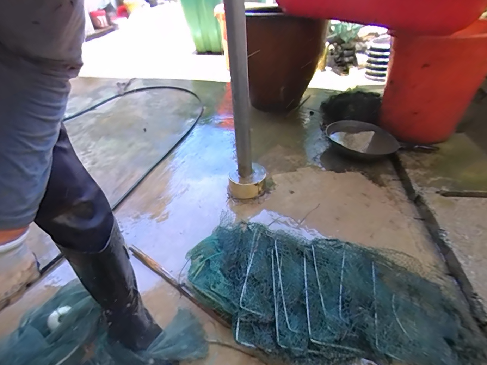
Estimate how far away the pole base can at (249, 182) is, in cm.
108.8
